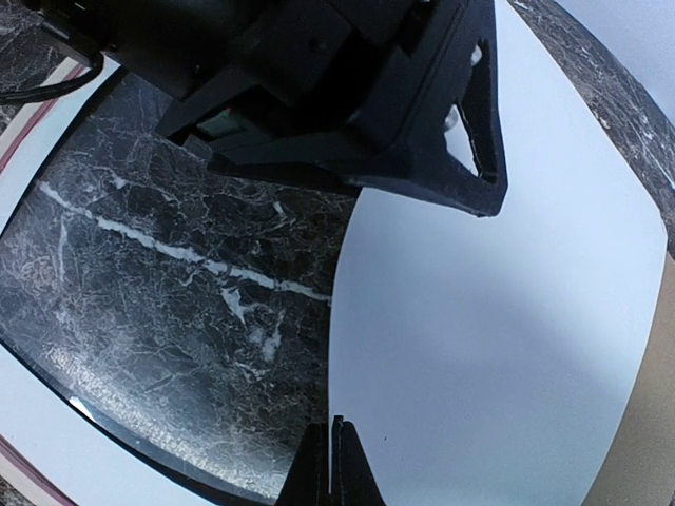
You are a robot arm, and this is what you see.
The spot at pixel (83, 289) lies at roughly 163 mm from the camera.
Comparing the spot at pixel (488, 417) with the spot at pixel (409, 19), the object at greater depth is the spot at pixel (488, 417).
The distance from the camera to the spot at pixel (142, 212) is 178 mm.
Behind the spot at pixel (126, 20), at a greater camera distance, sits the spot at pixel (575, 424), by 140 mm.
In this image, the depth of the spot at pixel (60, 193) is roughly 170 mm.
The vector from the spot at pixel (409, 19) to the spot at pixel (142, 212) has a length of 167 mm.
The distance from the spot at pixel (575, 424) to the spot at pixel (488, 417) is 88 mm.
